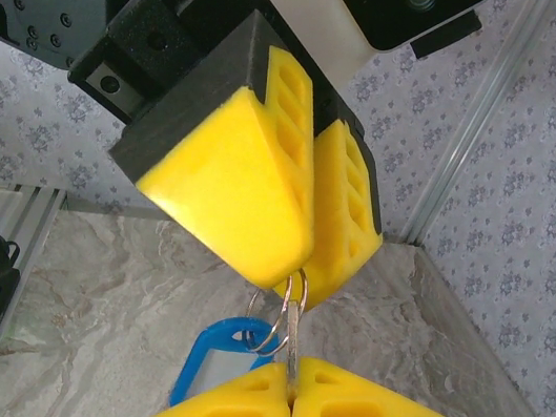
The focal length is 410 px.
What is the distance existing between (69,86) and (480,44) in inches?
27.09

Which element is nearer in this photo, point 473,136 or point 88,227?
point 88,227

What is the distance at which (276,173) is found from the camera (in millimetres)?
84

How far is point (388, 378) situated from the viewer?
577mm

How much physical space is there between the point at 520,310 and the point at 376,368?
0.273 metres

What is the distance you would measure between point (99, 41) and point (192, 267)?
55.9 centimetres

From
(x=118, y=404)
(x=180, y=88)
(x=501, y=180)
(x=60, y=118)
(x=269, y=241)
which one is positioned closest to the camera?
(x=269, y=241)

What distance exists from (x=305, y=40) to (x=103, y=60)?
0.228 feet

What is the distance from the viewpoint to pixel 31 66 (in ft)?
2.036

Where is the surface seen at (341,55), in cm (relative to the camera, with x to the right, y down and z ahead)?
(2.3, -5.7, 15.3)

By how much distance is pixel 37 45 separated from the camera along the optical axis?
8.46 inches

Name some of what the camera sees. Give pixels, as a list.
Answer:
- keyring (286, 300)
- keys (219, 361)

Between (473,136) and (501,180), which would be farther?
(473,136)

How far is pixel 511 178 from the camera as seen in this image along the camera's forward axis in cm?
71.4

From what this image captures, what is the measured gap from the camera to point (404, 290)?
75.6cm

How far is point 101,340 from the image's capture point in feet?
1.688

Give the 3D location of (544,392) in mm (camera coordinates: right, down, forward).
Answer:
(405, 279, 597)

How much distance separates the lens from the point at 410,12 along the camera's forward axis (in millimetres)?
131
